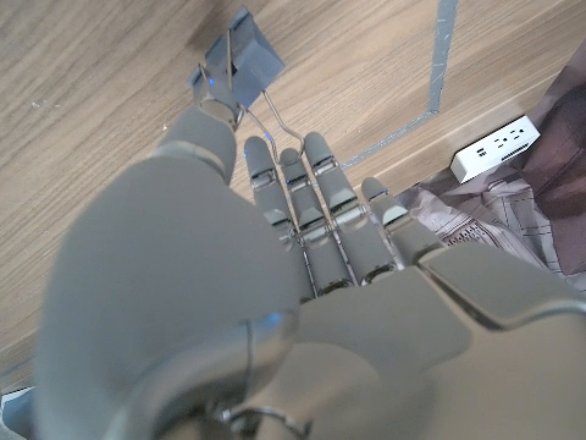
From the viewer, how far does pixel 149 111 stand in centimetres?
21.3

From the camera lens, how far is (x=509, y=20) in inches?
10.25

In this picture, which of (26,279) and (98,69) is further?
(26,279)

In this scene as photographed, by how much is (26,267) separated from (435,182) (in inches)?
27.41

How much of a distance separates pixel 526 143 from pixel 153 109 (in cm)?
62.5

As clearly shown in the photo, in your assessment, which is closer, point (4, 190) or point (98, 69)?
point (98, 69)

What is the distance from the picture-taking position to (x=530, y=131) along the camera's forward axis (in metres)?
0.48

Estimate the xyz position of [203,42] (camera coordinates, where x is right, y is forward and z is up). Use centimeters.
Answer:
(-5.7, 18.4, 10.5)

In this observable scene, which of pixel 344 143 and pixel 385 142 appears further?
pixel 385 142

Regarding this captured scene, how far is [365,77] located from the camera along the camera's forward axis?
0.26 metres

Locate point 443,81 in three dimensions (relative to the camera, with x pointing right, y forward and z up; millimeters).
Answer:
(178, 309, 150)

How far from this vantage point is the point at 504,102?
0.41 meters

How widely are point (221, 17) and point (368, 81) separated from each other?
14.9 cm

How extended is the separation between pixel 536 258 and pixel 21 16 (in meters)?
0.69

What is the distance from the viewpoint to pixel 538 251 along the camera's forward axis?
1.617ft

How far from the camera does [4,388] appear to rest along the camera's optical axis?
2.484ft

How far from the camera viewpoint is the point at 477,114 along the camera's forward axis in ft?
1.36

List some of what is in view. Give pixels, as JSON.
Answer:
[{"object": "paper clamp", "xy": [241, 67]}]
